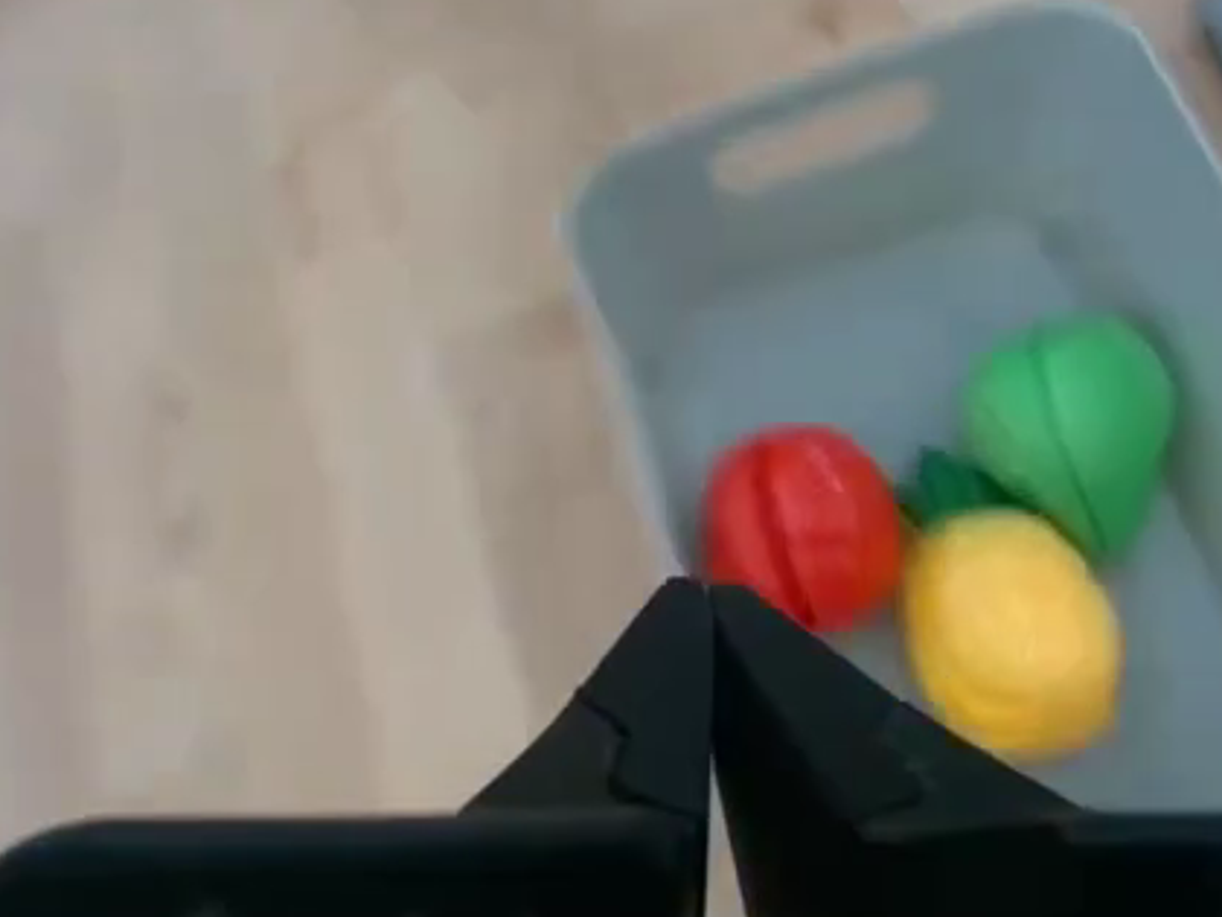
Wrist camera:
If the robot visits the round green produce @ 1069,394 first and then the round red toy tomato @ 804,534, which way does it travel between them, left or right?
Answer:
left
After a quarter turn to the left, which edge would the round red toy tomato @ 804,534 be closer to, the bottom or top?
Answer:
top
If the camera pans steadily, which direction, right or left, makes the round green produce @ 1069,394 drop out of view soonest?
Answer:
left
